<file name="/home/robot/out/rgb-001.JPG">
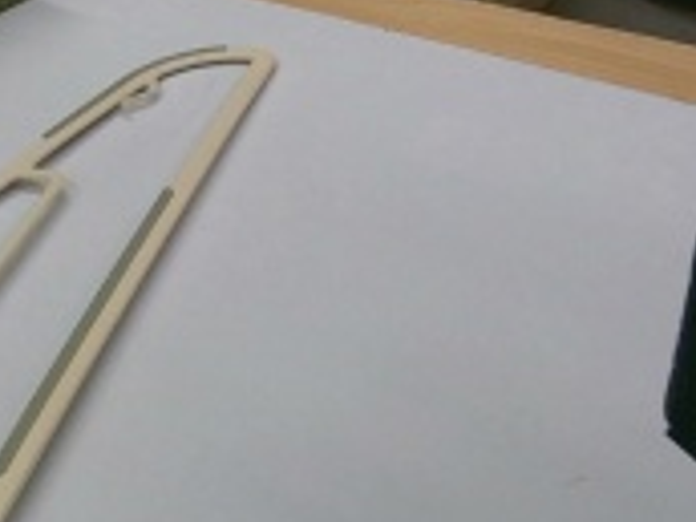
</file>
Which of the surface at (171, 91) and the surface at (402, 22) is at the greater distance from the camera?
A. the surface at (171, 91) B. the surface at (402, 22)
B.
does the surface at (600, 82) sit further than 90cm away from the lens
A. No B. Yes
A.
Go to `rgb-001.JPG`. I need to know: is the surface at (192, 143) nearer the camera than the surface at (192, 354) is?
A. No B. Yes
A.
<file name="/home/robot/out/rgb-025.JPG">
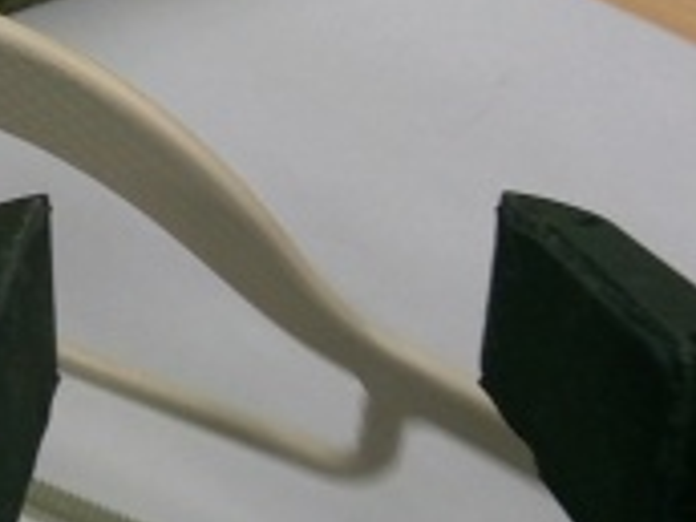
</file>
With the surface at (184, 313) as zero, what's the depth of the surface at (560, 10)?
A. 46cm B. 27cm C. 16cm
C.
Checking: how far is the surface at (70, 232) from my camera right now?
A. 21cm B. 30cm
B.
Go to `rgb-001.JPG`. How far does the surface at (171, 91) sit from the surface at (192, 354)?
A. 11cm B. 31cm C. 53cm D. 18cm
D.
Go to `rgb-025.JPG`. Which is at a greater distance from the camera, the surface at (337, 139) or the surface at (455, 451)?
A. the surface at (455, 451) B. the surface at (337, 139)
B.
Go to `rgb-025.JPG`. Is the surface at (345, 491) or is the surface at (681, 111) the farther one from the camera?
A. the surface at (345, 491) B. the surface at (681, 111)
B.
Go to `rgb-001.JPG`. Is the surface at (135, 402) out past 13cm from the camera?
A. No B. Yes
B.
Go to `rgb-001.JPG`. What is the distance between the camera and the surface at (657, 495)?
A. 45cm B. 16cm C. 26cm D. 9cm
C.
